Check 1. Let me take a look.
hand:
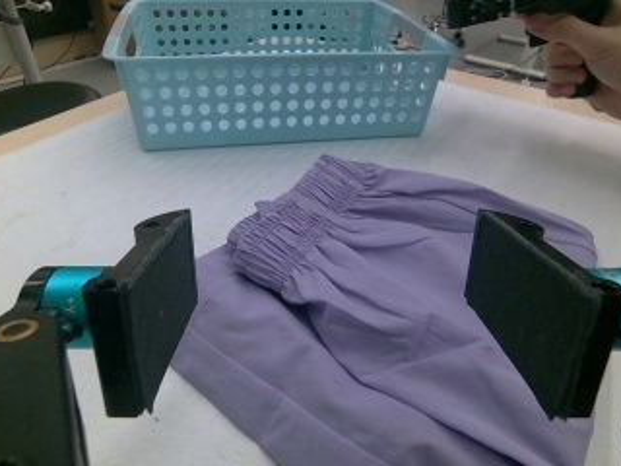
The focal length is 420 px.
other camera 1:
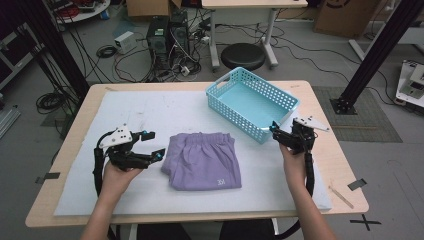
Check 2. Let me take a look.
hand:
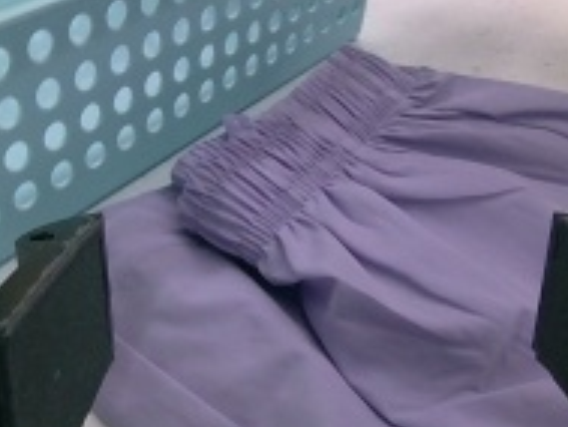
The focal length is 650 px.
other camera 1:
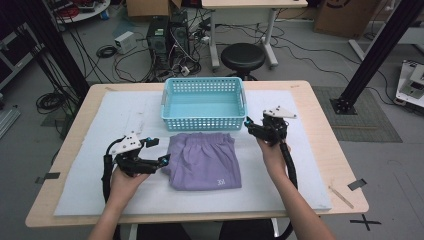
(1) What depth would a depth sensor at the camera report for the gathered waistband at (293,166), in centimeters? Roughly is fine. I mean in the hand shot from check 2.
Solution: 22
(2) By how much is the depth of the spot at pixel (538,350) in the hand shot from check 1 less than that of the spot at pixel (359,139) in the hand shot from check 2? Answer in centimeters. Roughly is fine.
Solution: 16
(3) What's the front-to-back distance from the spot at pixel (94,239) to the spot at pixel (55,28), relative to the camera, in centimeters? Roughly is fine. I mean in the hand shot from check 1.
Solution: 187
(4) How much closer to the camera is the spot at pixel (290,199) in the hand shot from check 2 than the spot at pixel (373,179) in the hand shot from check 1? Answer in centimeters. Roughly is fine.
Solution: 9
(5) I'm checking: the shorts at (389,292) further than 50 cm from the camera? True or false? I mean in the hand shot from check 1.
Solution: false
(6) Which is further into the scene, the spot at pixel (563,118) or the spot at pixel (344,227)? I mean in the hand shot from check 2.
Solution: spot at pixel (563,118)
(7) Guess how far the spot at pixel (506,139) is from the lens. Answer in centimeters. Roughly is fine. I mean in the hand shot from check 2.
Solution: 26
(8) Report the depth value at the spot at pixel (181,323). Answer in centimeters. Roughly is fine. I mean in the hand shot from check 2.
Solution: 18
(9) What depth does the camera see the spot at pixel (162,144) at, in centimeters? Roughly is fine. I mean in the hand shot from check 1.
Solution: 37
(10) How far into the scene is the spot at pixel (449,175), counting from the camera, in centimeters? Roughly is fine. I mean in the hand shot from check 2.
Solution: 24
